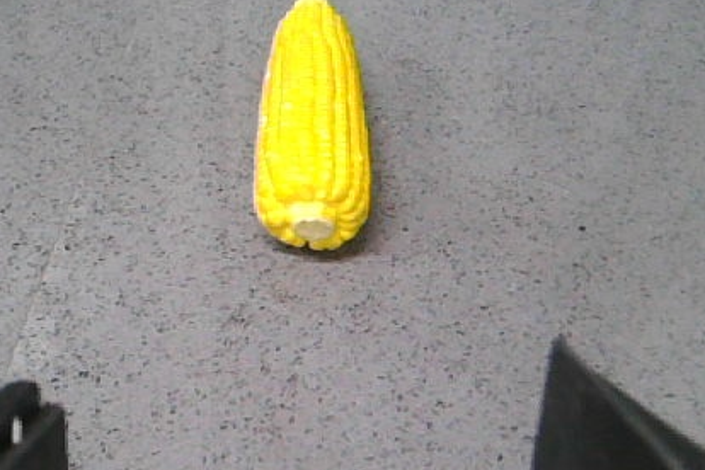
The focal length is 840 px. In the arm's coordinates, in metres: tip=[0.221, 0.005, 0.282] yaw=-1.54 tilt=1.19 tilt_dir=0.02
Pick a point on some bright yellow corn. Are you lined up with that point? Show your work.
Bright yellow corn: at (314, 138)
Spot straight below the gripper: below the image
Offset right in the image ≈ 0.013 m
Offset up in the image ≈ 0.219 m
Image right, in the arm's axes = (cos(yaw), sin(yaw)) = (cos(-1.54), sin(-1.54)) = (0.031, -1.000)
Image up, in the arm's axes = (-sin(yaw), cos(yaw)) = (1.000, 0.031)
Move = offset right * image right + offset up * image up = 0.013 * (0.031, -1.000) + 0.219 * (1.000, 0.031) = (0.219, -0.006) m
Target = tip + move = (0.221, 0.005) + (0.219, -0.006) = (0.440, -0.001) m
Length of the move = sqrt(0.219^2 + (-0.006)^2) = 0.219 m
Lined up (within 0.02 m)? 0.219 >= 0.02, so no
